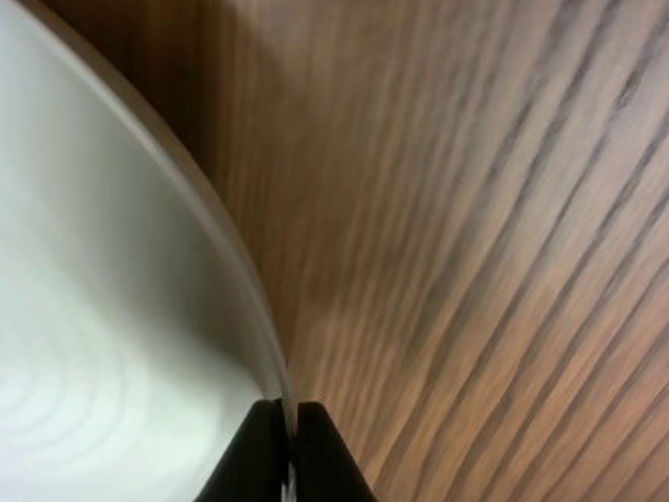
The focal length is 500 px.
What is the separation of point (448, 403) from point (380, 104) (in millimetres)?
84

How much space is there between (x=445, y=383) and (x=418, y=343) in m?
0.017

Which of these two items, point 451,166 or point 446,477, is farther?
point 446,477

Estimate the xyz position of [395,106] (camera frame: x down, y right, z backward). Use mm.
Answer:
(-25, 10, -88)

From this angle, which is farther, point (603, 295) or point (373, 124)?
point (603, 295)

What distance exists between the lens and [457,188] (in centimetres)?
9.9

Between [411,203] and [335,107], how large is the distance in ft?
0.081

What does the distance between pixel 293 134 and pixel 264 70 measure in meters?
0.012

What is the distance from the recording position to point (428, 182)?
97 millimetres

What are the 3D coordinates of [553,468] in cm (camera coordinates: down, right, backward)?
(6.4, 6.4, -15.5)

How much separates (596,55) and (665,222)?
0.130 feet

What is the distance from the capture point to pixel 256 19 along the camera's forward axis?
0.258 ft

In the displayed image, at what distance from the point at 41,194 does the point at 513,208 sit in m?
0.088

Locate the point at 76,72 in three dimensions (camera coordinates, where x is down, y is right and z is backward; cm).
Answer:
(-2.7, -3.9, -7.3)

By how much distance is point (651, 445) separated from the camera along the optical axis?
0.150 meters

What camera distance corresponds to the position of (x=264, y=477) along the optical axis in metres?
0.066

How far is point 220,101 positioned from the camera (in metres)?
0.086

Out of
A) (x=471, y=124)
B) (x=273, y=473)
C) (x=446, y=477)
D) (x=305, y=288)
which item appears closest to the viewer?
(x=273, y=473)

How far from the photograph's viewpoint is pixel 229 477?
6.4cm

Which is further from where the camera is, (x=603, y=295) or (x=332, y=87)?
(x=603, y=295)

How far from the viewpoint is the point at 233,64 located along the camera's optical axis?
83 mm

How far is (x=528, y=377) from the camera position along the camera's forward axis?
131mm

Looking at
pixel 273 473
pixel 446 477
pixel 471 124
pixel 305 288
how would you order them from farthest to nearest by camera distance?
pixel 446 477, pixel 305 288, pixel 471 124, pixel 273 473
